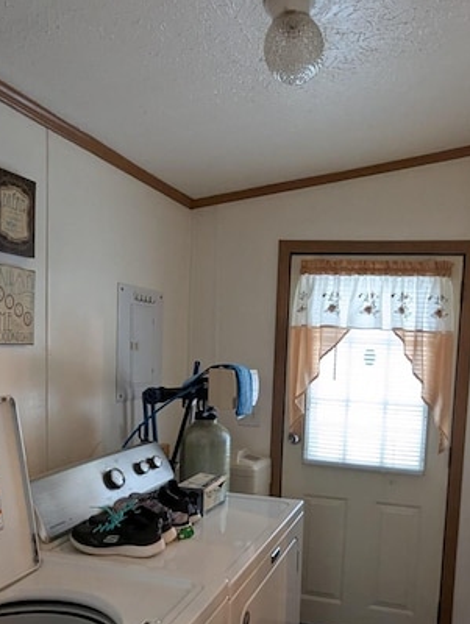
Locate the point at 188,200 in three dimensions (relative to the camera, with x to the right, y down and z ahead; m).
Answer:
(-0.22, -0.54, 3.03)

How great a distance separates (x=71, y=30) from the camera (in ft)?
5.21

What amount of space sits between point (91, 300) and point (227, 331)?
2.95ft

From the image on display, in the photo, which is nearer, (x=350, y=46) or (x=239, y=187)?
(x=350, y=46)

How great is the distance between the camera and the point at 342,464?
8.95 ft

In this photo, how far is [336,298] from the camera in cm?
277

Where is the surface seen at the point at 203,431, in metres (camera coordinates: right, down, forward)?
(-0.11, 0.48, 2.13)

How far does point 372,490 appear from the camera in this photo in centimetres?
268

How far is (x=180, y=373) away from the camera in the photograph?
2968 mm

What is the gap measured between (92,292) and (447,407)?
1.67 metres

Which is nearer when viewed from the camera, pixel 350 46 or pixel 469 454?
pixel 350 46

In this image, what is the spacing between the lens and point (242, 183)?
9.43 ft

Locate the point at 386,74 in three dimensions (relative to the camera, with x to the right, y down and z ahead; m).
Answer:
(0.50, -0.74, 1.88)

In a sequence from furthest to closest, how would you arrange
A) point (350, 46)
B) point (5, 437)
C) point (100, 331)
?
1. point (100, 331)
2. point (350, 46)
3. point (5, 437)

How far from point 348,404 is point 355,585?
3.11 ft

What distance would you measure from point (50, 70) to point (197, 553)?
1.43m

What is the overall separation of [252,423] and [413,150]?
1527 mm

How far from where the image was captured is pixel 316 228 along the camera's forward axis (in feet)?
9.38

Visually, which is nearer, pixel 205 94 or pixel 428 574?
pixel 205 94

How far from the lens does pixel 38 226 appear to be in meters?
1.99

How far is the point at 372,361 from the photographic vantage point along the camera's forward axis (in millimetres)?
2695

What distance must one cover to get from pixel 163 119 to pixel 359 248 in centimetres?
114

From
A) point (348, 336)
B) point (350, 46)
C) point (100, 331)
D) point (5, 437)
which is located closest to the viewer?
point (5, 437)
